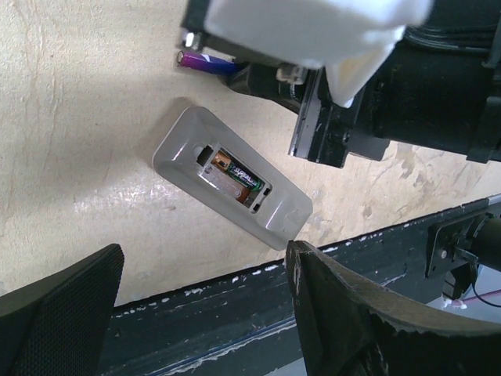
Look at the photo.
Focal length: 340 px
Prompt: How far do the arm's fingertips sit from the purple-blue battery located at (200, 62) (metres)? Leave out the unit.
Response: 0.112

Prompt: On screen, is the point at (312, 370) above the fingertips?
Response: no

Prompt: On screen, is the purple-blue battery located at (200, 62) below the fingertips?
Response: no

